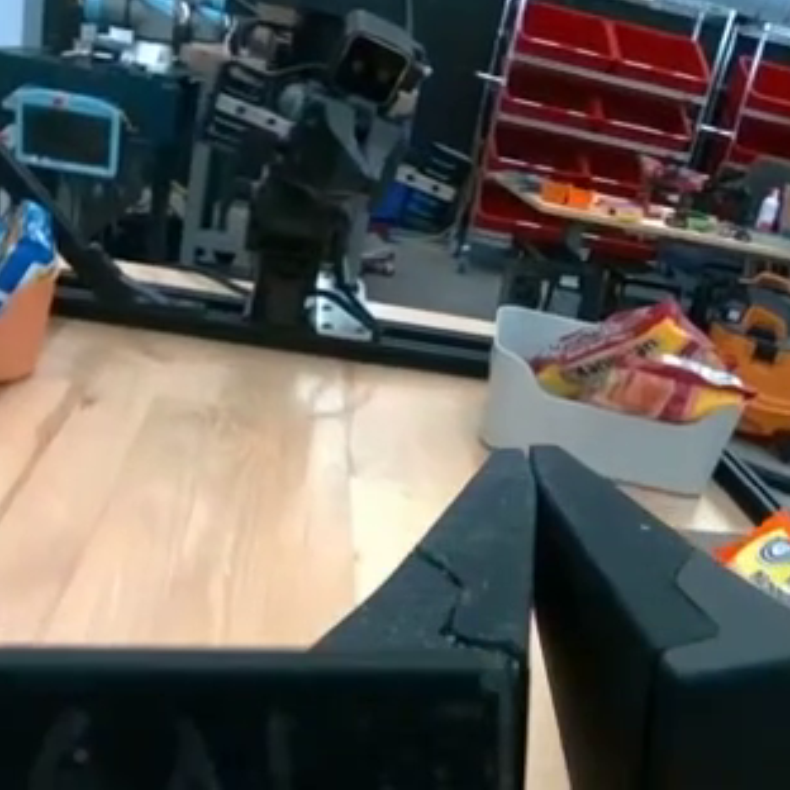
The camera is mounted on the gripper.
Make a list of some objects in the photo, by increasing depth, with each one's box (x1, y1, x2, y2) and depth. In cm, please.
red snack bag: [582, 354, 747, 423], 58.4 cm
white plastic bin: [481, 306, 739, 496], 60.8 cm
red snack bag: [532, 301, 717, 398], 63.2 cm
red storage bin: [517, 0, 618, 71], 441.1 cm
red storage bin: [610, 23, 709, 96], 447.9 cm
red storage bin: [501, 66, 600, 129], 453.6 cm
red storage bin: [489, 127, 587, 185], 456.3 cm
red storage bin: [600, 89, 694, 152], 456.5 cm
red storage bin: [585, 147, 641, 198], 457.3 cm

